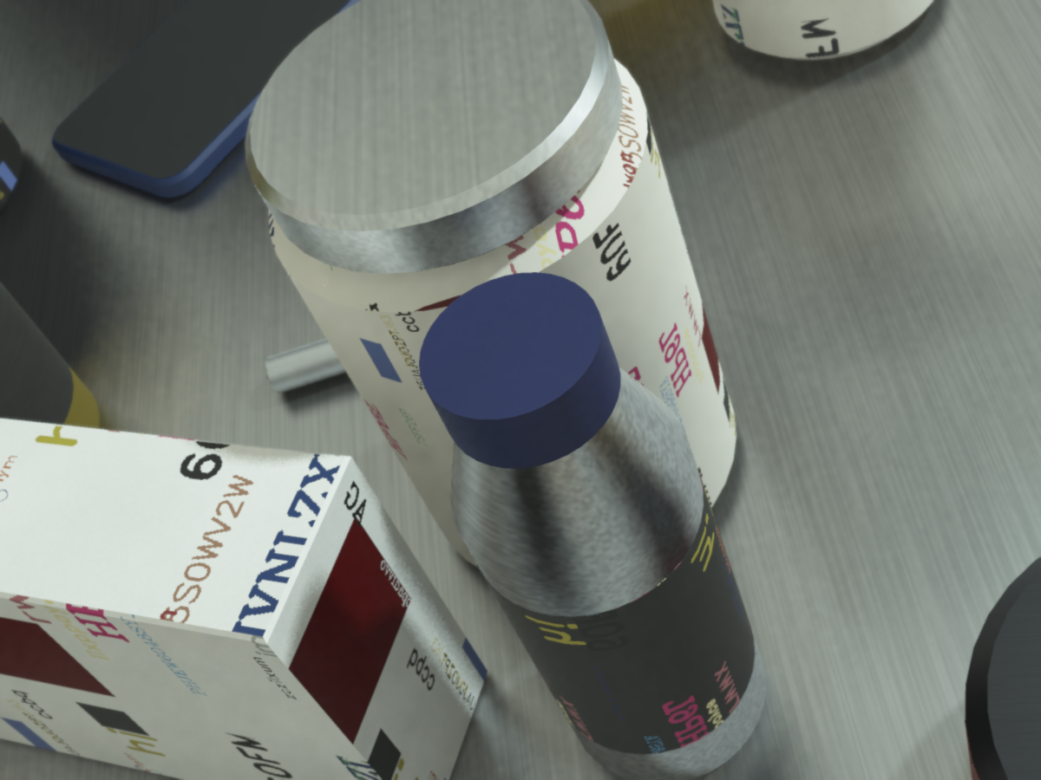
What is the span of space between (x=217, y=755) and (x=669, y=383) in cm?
12.5

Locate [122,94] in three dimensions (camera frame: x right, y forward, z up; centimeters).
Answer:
(-13.8, 51.0, 10.3)

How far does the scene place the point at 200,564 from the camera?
0.264 m

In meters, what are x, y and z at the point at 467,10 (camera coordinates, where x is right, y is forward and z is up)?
(-0.010, 0.281, 0.073)

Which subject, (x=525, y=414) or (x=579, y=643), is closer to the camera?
(x=525, y=414)

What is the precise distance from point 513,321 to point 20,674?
0.488ft

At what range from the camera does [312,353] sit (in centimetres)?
40.0

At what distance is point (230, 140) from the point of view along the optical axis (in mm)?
482

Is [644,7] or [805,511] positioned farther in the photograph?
[644,7]

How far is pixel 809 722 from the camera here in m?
0.305

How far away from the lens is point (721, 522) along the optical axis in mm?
341

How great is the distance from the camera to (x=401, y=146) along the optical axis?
10.30 inches

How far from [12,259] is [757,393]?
0.260 m

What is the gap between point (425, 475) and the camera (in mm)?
316

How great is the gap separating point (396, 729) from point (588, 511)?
8.3cm

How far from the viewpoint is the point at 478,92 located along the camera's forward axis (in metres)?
0.265

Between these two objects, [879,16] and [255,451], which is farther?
[879,16]

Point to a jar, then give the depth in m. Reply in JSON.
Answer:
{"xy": [473, 191], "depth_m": 0.249}
